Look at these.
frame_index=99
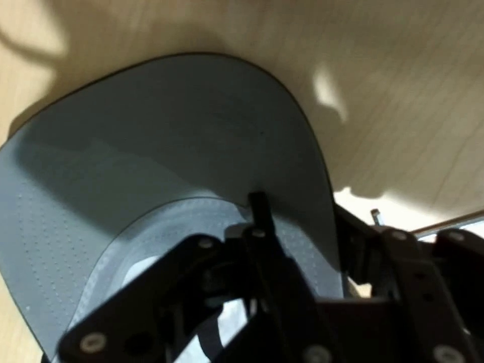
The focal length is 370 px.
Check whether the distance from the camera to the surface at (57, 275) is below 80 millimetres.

no

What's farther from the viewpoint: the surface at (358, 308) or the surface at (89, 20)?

That's the surface at (89, 20).

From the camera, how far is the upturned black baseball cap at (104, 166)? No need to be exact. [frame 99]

Estimated at 178 millimetres.

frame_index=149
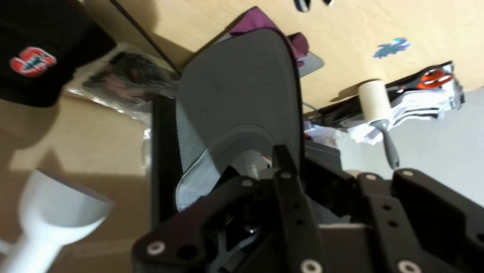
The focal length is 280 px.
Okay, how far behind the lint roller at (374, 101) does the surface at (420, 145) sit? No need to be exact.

Something like 327 millimetres.

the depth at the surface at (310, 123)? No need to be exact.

Close to 917 millimetres.

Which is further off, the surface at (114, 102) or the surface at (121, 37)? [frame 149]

That's the surface at (114, 102).

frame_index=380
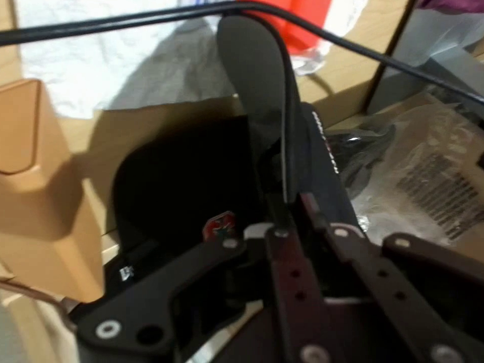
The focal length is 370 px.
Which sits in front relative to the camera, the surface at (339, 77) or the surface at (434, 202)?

Looks like the surface at (339, 77).

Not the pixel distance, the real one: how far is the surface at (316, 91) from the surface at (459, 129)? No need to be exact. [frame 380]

I'd say 259 millimetres.

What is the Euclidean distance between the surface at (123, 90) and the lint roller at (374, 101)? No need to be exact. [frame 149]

Approximately 595 millimetres.

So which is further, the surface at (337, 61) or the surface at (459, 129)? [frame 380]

Looks like the surface at (459, 129).

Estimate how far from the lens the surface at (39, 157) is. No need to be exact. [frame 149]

I'd estimate 545 millimetres.

